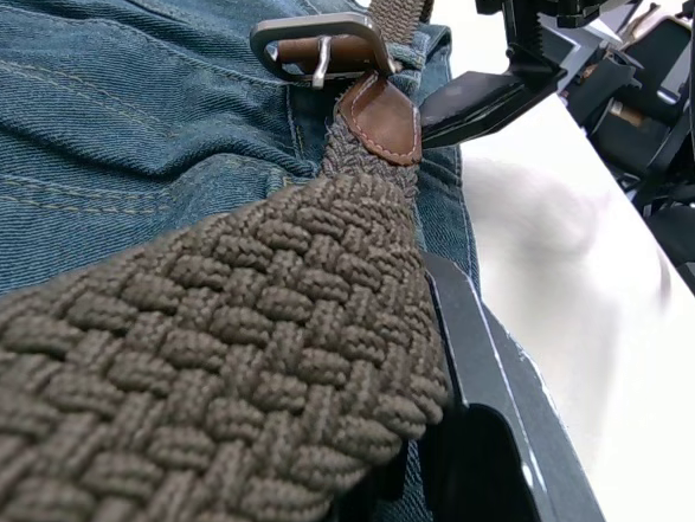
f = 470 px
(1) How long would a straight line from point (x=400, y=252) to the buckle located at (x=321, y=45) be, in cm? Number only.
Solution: 8.1
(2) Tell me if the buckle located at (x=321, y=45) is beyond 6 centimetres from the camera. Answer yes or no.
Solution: Yes.
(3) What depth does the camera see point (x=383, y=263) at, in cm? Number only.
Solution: 6.5
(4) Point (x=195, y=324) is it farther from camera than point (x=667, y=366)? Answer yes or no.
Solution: No.
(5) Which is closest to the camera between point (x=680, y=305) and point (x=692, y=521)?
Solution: point (x=692, y=521)
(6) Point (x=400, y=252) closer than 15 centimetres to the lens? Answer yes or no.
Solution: Yes.
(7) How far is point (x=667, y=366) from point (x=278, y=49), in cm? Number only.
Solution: 18.2
